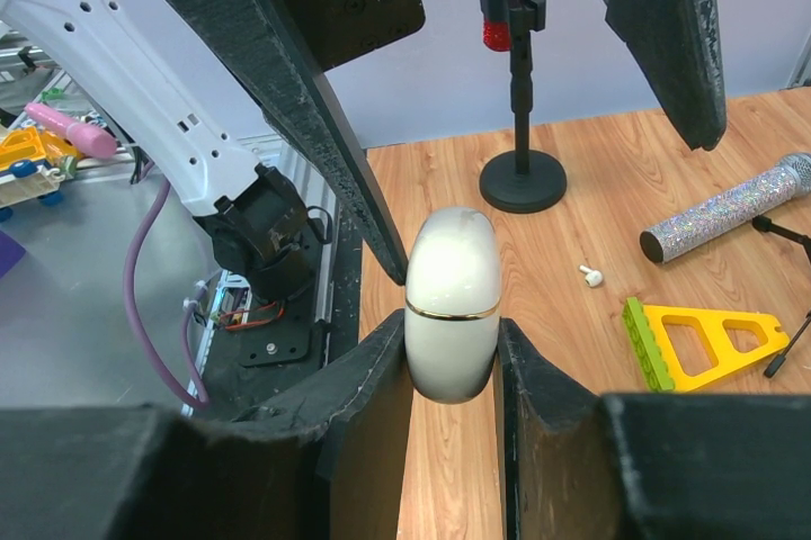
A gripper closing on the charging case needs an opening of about 21mm.
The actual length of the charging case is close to 47mm.
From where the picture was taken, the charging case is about 102mm away.
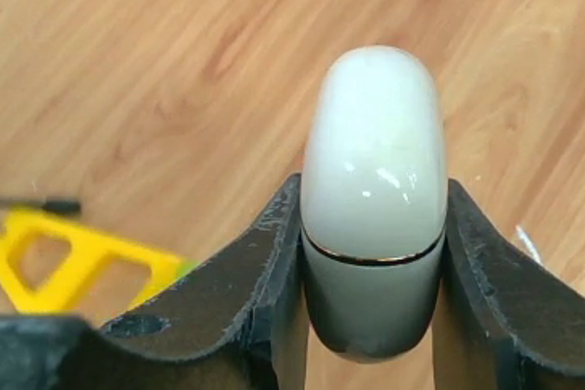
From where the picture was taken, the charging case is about 105mm away.
